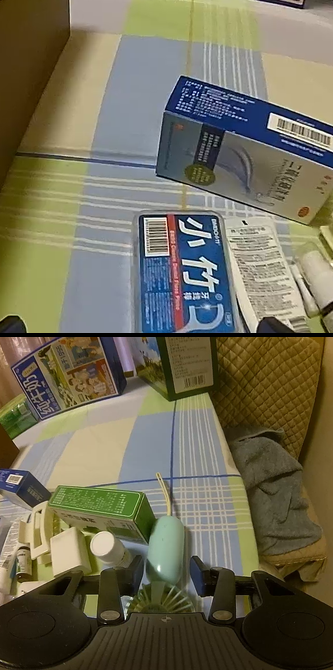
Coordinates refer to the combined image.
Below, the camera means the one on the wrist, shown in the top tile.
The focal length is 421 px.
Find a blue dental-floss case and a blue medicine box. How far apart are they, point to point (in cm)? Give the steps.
Blue dental-floss case: at (184, 285), depth ~ 21.3 cm
Blue medicine box: at (252, 155), depth ~ 25.9 cm
Difference across the image ~ 8.8 cm
Depth difference = 25.9 - 21.3 = 4.6 cm
Distance = sqrt(difference across the image**2 + depth difference**2) = sqrt(8.8**2 + 4.6**2) = 9.9 cm
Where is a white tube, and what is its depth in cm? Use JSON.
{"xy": [260, 268], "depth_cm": 25.0}
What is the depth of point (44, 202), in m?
0.285
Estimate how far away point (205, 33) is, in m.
0.420
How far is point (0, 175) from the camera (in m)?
0.280
